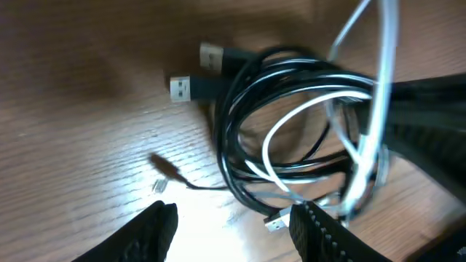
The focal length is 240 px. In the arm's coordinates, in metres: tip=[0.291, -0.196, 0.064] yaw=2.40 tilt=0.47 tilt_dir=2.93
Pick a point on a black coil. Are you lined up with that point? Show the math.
Black coil: pixel (240, 109)
Going straight down, the gripper lands at: (190, 158)
Offset right in the image: about 0.024 m
Offset up in the image: about 0.036 m
Image right, in the arm's axes = (cos(yaw), sin(yaw)) = (cos(2.40), sin(2.40)) = (-0.737, 0.675)
Image up, in the arm's axes = (-sin(yaw), cos(yaw)) = (-0.675, -0.737)
Move = offset right * image right + offset up * image up = 0.024 * (-0.737, 0.675) + 0.036 * (-0.675, -0.737) = (-0.042, -0.010) m
Goal = tip + move = (0.291, -0.196) + (-0.042, -0.010) = (0.249, -0.206) m
Length of the move = sqrt((-0.042)^2 + (-0.010)^2) = 0.043 m
Lined up (within 0.02 m)? 0.043 >= 0.02, so no
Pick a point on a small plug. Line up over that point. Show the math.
Small plug: pixel (277, 220)
Going straight down, the gripper lands at: (190, 158)
Offset right in the image: about 0.051 m
Offset up in the image: about -0.040 m
Image right, in the arm's axes = (cos(yaw), sin(yaw)) = (cos(2.40), sin(2.40)) = (-0.737, 0.675)
Image up, in the arm's axes = (-sin(yaw), cos(yaw)) = (-0.675, -0.737)
Move = offset right * image right + offset up * image up = 0.051 * (-0.737, 0.675) + (-0.040) * (-0.675, -0.737) = (-0.011, 0.064) m
Goal = tip + move = (0.291, -0.196) + (-0.011, 0.064) = (0.280, -0.132) m
Length of the move = sqrt((-0.011)^2 + 0.064^2) = 0.065 m
Lined up before moving (within 0.02 m)? 0.065 >= 0.02, so no
